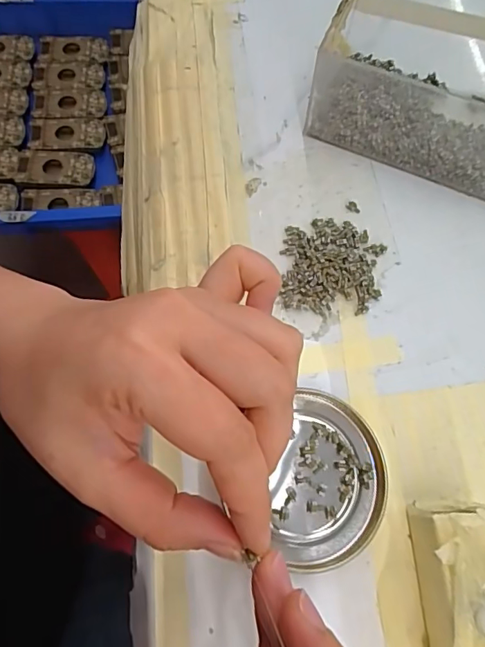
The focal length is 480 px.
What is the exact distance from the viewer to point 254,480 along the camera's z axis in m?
0.150

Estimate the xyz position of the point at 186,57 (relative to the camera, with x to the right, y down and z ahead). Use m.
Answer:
(-0.040, -0.191, 0.319)

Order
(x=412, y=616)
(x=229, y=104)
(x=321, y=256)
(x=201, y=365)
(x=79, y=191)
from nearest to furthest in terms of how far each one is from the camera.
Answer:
1. (x=201, y=365)
2. (x=412, y=616)
3. (x=321, y=256)
4. (x=229, y=104)
5. (x=79, y=191)

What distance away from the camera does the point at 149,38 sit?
13.01 inches

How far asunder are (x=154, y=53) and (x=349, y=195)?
177 millimetres

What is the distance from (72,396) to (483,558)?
181 mm

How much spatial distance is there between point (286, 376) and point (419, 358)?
0.140 m

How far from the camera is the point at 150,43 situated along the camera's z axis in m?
0.329

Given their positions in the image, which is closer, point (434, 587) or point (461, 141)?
point (434, 587)

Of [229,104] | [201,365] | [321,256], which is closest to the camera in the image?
[201,365]

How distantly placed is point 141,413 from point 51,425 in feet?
0.120

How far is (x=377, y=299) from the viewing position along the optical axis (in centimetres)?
27.8

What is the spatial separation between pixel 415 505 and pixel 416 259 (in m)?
0.135

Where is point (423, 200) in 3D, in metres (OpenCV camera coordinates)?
(0.117, -0.081, 0.300)

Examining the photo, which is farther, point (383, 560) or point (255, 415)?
point (383, 560)

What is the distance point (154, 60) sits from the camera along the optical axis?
0.323 m

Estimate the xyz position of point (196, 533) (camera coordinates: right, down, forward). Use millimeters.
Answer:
(-15, 66, 162)

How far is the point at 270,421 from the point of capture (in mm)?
156

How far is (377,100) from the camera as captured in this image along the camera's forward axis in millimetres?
295

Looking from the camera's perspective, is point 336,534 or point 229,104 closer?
point 336,534

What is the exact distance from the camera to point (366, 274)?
277 millimetres

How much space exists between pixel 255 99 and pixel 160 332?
234 millimetres

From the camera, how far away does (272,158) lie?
0.305m
